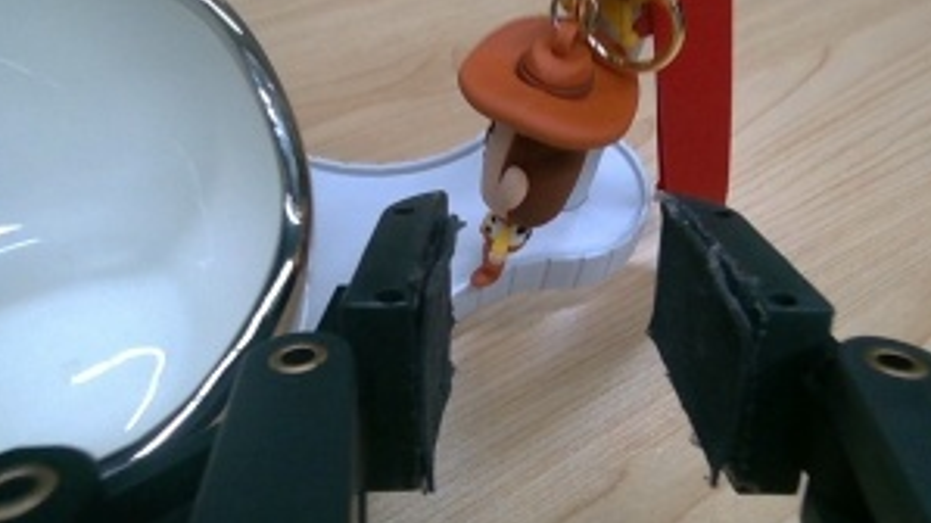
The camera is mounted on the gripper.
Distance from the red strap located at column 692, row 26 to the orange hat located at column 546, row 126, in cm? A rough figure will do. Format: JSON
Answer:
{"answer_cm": 4}
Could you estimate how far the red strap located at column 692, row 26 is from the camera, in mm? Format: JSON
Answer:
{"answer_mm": 139}
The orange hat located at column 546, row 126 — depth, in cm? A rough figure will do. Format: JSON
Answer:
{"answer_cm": 13}
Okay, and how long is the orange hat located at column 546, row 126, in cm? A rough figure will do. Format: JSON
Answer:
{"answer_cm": 4}
